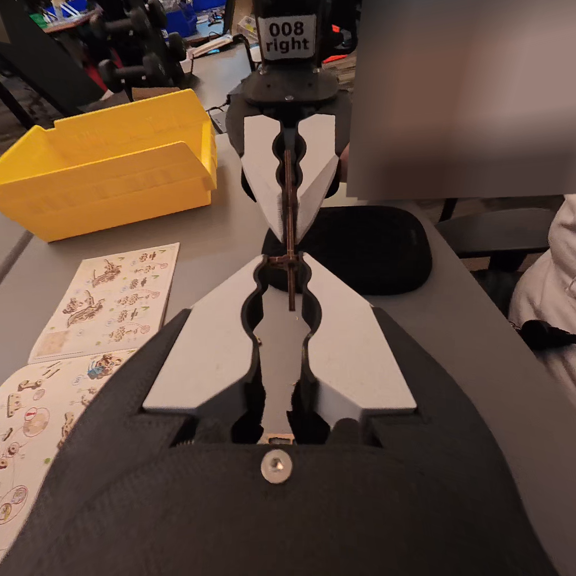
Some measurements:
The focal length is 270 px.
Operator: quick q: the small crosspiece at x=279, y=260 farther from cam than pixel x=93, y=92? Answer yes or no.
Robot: No.
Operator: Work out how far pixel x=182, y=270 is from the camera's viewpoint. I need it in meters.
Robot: About 0.334 meters.
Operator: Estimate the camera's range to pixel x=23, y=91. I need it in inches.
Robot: About 128.0 inches.
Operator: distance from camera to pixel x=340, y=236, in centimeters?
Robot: About 30.4 centimeters.
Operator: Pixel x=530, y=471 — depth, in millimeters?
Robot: About 180 millimeters.
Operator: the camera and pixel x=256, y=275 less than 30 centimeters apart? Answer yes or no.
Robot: Yes.
